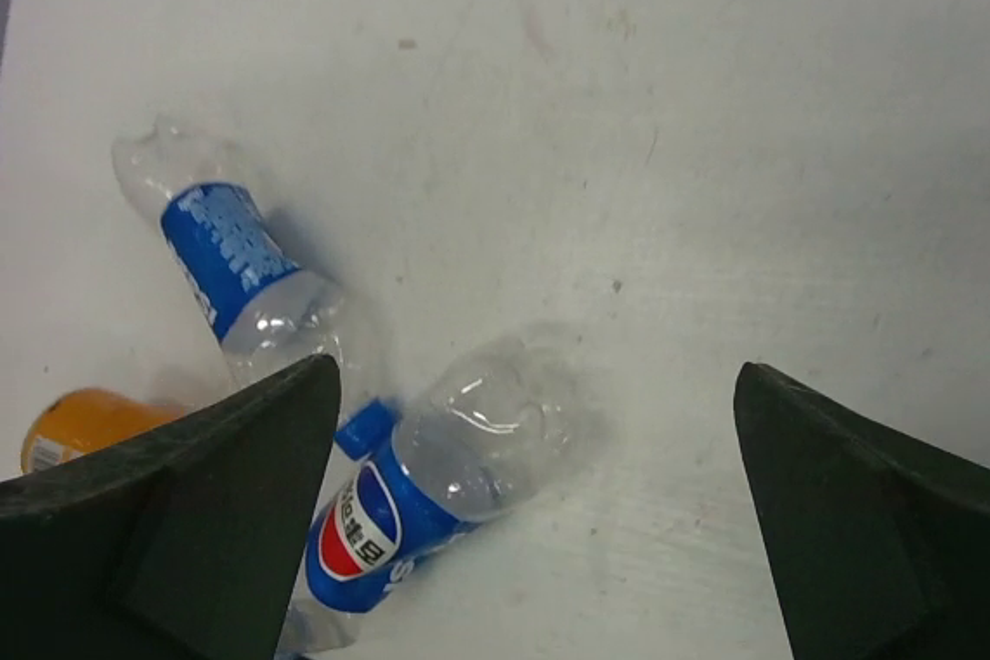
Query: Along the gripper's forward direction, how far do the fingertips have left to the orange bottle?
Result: 102 millimetres
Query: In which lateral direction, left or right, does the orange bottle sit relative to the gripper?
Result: left
